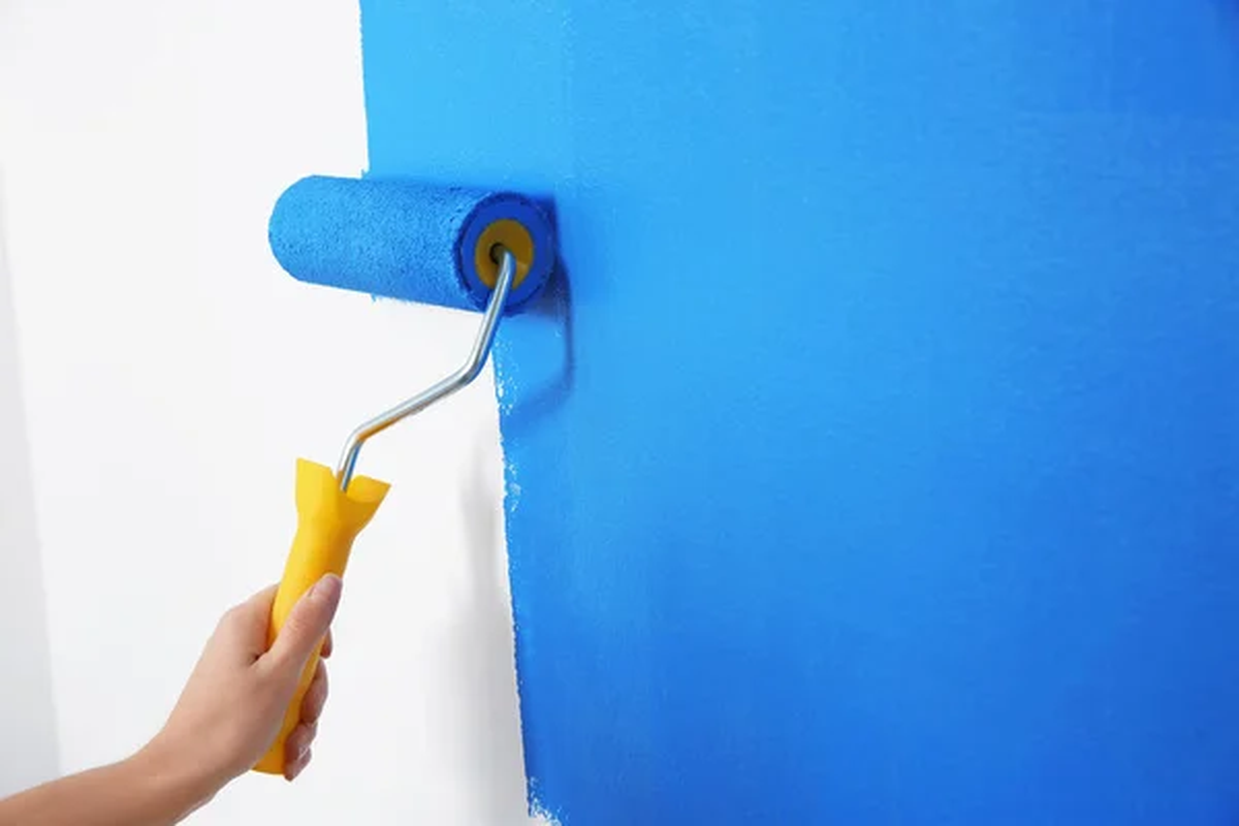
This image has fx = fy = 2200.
how long is the thing, the paint roller
Round it. Tell me briefly.
=> Estimated 34 cm.
Give the true size of the yellow plastic handle along its longest axis. Round it. Tell me briefly.
=> I make the yellow plastic handle about 17 cm.
Calculate the distance from the paint roller at column 411, row 271 to the yellow plastic handle at column 316, row 562. Round it. Tell me briefly.
=> Approximately 17 cm.
